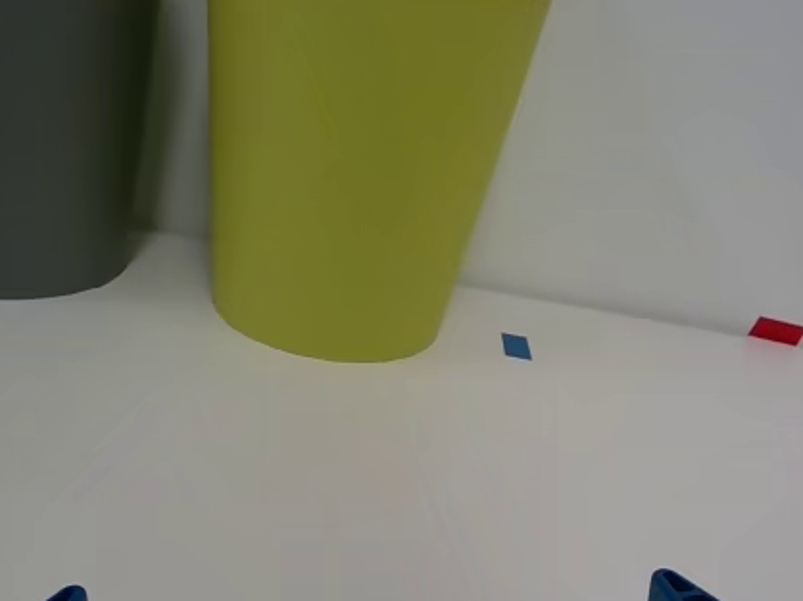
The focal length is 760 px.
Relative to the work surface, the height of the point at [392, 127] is 0.142m.
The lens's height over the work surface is 0.209m.
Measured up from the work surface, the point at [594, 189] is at 0.095m.
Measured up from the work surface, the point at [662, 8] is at 0.224m.
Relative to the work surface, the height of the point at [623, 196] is 0.094m.
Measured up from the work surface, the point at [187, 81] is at 0.120m.
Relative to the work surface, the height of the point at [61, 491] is 0.000m.
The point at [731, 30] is 0.219m above the work surface.
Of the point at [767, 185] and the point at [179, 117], the point at [179, 117] is lower.
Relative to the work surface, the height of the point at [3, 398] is 0.000m.
